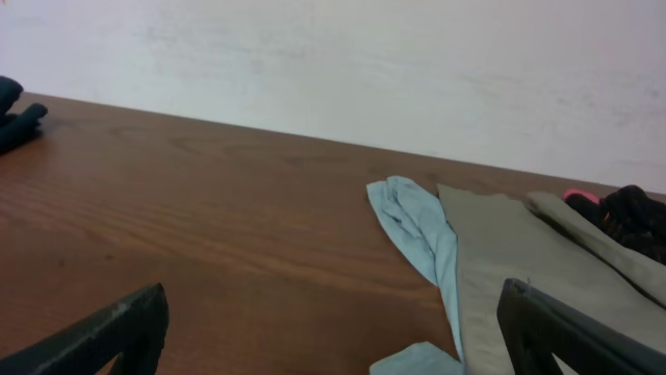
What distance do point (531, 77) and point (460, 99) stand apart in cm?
10.7

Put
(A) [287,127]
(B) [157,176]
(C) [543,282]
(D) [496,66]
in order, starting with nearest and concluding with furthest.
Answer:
(C) [543,282], (B) [157,176], (D) [496,66], (A) [287,127]

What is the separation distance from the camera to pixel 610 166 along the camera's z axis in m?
0.560

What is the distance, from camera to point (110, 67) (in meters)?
0.623

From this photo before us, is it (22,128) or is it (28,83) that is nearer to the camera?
(22,128)

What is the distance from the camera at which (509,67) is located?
1.697 ft

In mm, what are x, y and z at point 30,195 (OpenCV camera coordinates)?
(-353, 11, 394)

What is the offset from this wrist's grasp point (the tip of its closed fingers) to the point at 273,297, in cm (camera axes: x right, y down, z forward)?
(-5.1, 6.6, 21.0)

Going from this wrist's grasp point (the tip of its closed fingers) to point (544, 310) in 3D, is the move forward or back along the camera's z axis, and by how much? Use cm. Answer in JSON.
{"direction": "back", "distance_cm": 1.9}

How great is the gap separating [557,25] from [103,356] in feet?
2.032

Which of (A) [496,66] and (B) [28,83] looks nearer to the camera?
(A) [496,66]

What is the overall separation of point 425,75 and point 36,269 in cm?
54.5

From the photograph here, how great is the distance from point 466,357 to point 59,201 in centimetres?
45.5

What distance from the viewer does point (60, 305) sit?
0.274 meters

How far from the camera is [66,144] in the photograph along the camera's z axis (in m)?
0.507

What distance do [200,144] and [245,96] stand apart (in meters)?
0.122

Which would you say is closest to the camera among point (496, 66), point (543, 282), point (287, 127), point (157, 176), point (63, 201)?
point (543, 282)

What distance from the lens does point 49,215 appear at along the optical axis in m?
0.367

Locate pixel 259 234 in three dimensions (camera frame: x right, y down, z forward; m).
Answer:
(-0.078, 0.054, 0.377)

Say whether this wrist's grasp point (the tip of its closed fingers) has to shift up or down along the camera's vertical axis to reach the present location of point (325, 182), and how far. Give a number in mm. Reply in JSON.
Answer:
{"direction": "up", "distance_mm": 40}

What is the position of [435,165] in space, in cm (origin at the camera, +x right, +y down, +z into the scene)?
(18.1, -3.6, 58.0)

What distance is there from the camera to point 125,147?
1.708 feet

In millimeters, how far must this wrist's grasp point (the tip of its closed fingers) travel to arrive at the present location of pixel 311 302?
222

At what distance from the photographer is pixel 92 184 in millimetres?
426

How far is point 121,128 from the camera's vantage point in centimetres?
57.4

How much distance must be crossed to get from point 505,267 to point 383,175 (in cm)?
23.5

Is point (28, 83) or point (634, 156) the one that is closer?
point (634, 156)
